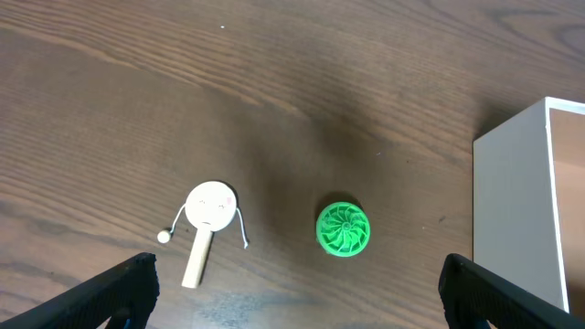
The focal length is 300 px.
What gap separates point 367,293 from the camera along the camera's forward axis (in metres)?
0.289

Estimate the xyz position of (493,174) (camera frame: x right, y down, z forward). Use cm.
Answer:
(20.2, 0.9, 30.0)

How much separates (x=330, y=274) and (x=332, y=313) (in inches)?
1.36

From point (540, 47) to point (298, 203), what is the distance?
0.401m

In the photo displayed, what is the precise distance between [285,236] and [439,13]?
37.2 cm

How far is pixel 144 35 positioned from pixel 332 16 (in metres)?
0.243

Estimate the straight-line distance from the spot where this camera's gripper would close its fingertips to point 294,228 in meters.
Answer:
0.212

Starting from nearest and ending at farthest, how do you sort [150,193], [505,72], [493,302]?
[493,302]
[150,193]
[505,72]

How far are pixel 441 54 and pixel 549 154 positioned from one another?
0.208m

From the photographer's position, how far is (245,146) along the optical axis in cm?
33.0

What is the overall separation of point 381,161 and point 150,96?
276mm

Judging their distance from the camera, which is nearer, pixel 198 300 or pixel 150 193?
pixel 198 300

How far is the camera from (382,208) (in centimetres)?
31.7

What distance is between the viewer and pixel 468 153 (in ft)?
1.133

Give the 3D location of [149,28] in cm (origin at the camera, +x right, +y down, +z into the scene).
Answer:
(-18.4, -17.3, 37.4)

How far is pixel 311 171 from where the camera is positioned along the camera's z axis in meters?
0.326

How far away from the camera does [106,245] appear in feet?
0.942

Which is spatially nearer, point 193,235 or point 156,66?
point 193,235

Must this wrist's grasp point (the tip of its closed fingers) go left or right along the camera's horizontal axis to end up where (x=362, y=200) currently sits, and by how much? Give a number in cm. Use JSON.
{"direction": "right", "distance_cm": 7.4}

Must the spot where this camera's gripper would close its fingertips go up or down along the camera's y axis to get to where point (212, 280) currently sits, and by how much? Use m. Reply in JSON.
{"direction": "down", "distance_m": 0.077}

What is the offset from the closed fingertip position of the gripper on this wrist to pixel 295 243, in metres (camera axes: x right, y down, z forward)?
(0.002, 0.045, 0.205)

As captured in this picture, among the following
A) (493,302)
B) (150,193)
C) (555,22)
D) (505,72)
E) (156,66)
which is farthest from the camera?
(555,22)

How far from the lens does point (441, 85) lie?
0.373 m

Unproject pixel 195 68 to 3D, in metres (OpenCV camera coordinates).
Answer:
(-0.121, -0.117, 0.358)

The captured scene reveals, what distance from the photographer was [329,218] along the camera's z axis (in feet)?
0.932

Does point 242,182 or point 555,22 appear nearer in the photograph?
point 242,182

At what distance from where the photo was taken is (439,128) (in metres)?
0.353
